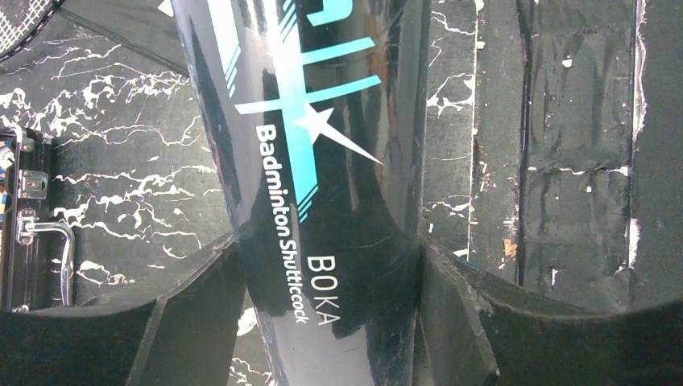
Along the camera's viewing axis, the spot at (522, 279) is 247 millimeters out.
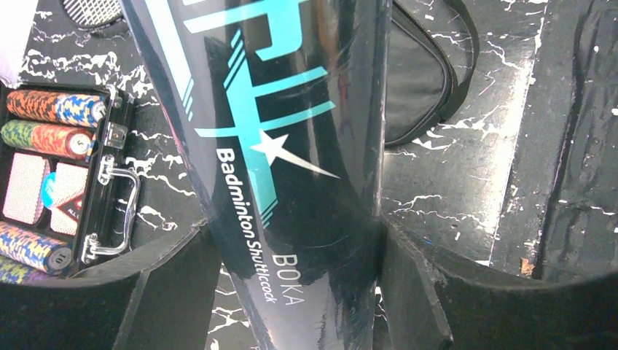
Along the camera's viewing axis, the spot at (286, 259) is 98 millimeters out.
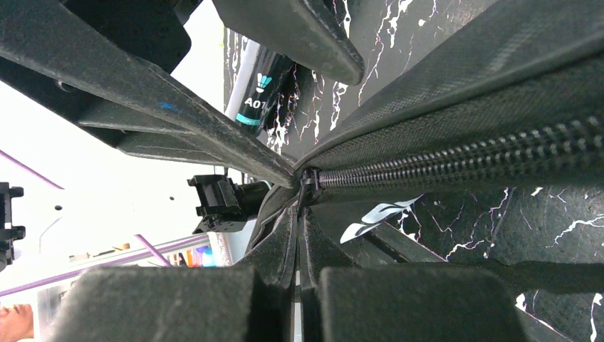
Along the camera's viewing axis, the spot at (501, 322) is 30 millimeters out.
